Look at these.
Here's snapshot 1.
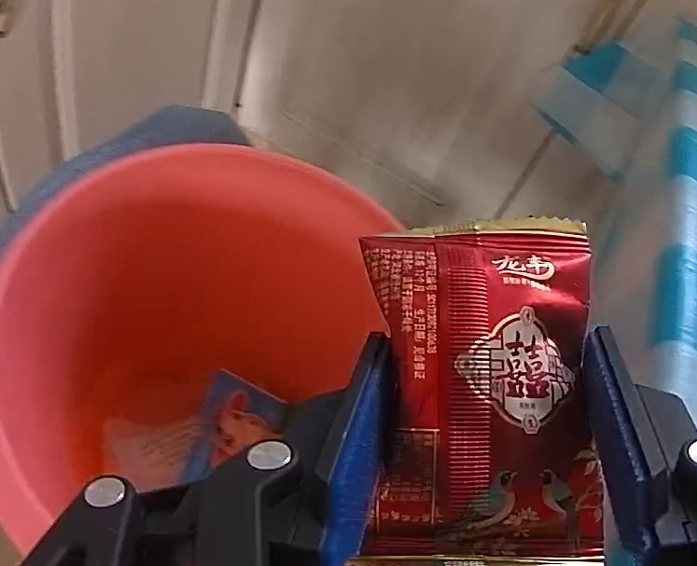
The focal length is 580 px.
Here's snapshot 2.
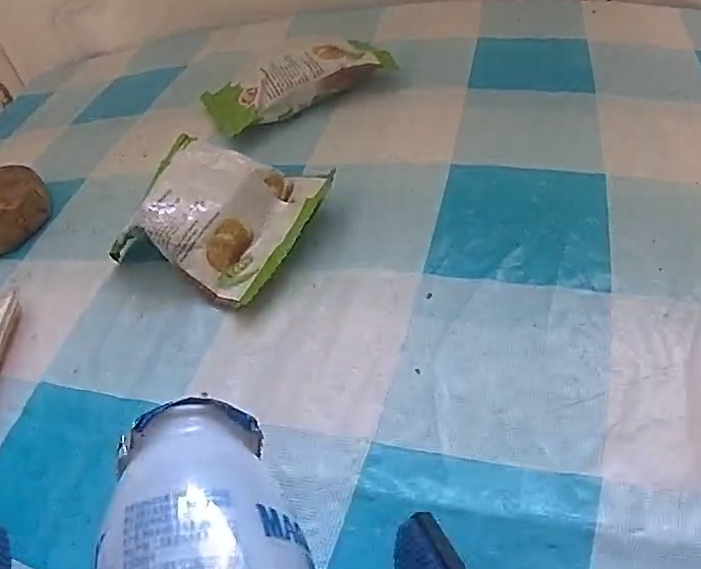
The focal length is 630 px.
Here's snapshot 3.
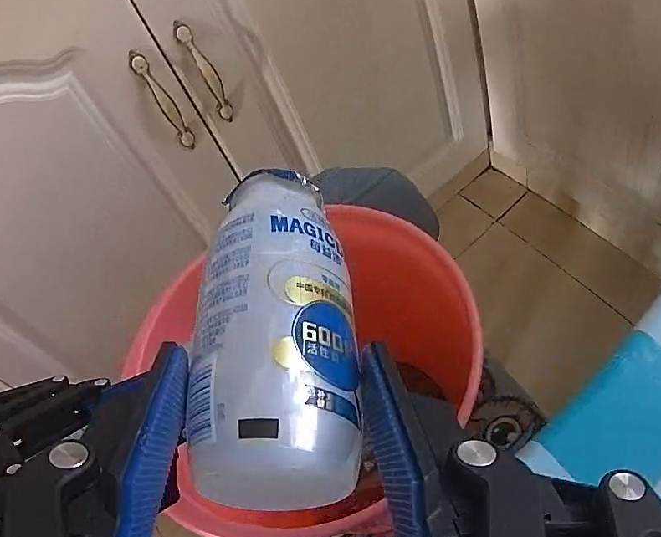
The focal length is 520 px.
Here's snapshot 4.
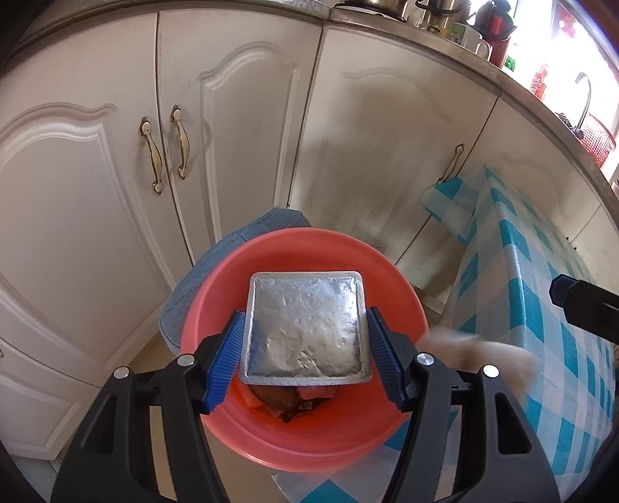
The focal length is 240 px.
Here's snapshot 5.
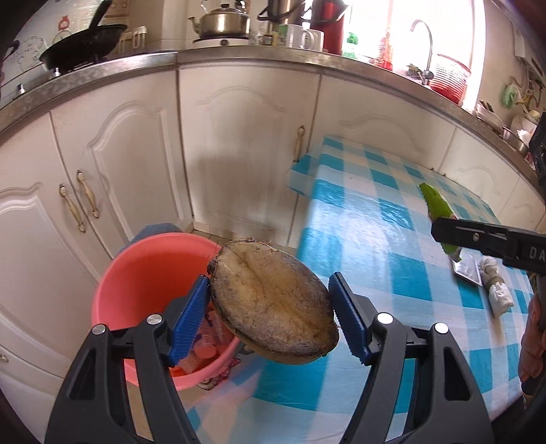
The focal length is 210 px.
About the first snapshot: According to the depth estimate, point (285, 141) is 85.0 cm from the camera.
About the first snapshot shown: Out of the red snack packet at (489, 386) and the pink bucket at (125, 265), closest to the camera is the red snack packet.
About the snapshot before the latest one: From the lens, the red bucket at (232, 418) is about 12.6 cm away.
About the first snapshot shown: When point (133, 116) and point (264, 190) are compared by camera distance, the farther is point (133, 116).
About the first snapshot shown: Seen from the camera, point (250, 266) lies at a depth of 33.5 cm.
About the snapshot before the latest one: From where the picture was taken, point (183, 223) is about 42.3 cm away.
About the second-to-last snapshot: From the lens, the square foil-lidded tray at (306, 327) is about 11.4 cm away.
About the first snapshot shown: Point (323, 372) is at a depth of 39.1 cm.
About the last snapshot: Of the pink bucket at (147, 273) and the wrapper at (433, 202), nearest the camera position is the wrapper.
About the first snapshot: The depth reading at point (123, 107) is 59.2 cm.
